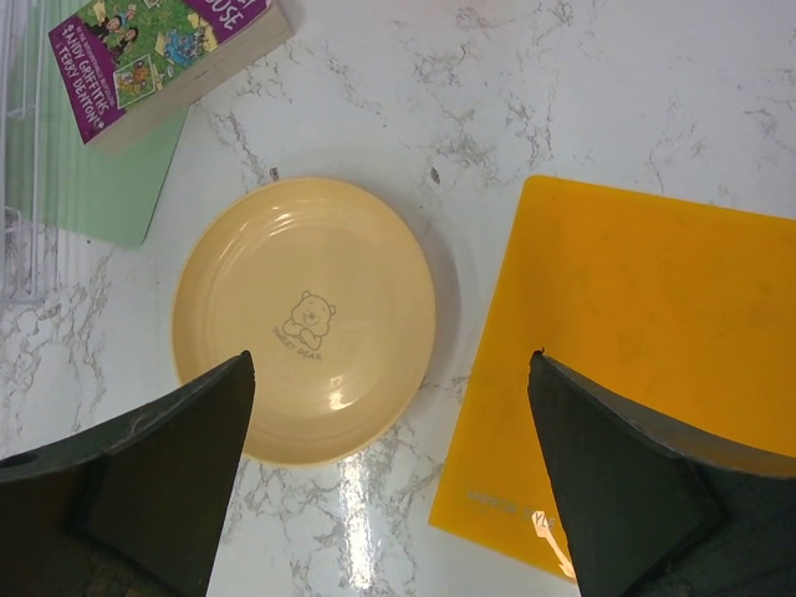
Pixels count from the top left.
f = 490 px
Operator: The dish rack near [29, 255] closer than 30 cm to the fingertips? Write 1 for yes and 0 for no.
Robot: 0
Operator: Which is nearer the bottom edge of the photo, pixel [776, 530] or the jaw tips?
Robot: pixel [776, 530]
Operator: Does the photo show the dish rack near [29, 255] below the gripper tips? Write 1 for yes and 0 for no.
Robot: 0
